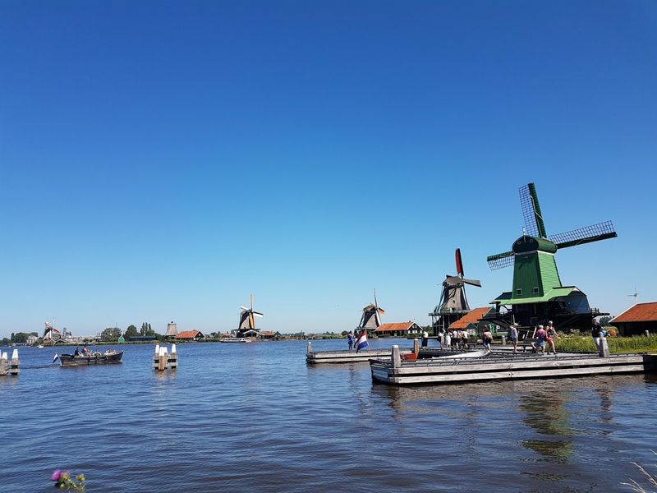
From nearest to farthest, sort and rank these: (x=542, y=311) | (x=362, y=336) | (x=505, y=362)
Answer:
(x=505, y=362) < (x=362, y=336) < (x=542, y=311)

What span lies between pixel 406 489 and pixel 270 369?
35649mm

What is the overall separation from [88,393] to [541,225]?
5416 cm

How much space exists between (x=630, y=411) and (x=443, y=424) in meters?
7.15

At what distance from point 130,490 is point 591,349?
30699 mm

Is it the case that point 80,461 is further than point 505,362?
No

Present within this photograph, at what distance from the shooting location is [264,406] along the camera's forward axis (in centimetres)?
2170

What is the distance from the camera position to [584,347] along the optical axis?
32250 mm

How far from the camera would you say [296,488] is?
33.6 ft

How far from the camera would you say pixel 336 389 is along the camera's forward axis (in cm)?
2620

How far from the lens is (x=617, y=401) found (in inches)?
735

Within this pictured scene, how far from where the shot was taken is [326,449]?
43.6 ft

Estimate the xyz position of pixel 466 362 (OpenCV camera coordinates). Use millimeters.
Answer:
(7618, 6397, 25281)

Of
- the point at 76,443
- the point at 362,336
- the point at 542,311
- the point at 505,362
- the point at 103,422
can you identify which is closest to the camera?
the point at 76,443

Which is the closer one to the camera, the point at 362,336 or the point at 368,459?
the point at 368,459

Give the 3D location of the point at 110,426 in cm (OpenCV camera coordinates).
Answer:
(-872, 717, 1836)

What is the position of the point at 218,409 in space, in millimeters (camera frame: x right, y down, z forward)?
(-5066, 7532, 21219)

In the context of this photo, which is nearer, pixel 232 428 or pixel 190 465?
pixel 190 465

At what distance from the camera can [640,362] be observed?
1040 inches

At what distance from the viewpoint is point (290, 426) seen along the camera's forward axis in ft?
55.4

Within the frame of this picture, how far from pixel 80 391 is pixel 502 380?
88.2 feet

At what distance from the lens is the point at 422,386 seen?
952 inches

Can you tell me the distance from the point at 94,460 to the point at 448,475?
9.87 meters
